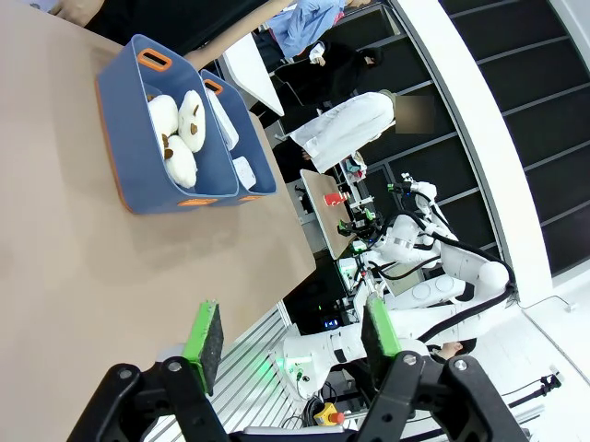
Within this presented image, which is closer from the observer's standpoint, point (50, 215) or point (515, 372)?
point (50, 215)

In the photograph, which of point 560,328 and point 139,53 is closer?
point 139,53

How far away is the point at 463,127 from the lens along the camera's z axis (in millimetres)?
3919

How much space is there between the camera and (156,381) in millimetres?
96

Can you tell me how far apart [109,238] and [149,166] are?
106 millimetres

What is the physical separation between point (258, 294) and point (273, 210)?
322 millimetres

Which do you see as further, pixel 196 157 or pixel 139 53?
pixel 196 157

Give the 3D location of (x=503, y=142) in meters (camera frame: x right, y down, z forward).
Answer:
(2.724, -1.092, 3.669)

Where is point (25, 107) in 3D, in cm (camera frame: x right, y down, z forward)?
(-32.7, -14.4, 29.2)

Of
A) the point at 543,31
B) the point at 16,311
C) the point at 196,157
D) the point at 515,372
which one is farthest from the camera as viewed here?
the point at 543,31

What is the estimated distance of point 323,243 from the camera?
6.996ft

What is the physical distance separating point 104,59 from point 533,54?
526.8 centimetres

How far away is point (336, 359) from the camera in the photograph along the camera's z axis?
939 mm

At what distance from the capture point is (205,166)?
586 millimetres

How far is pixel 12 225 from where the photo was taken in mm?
251

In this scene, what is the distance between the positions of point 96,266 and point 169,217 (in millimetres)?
180

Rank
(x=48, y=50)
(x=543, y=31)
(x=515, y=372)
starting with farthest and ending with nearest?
(x=543, y=31)
(x=515, y=372)
(x=48, y=50)

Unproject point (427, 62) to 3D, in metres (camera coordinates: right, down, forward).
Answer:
(1.874, -2.318, 4.077)

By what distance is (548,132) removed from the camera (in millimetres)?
3483

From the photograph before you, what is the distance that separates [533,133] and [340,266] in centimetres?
362.1

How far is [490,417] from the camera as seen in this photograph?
0.07m

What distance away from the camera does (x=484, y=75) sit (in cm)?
373.2

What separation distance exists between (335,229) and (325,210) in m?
0.15
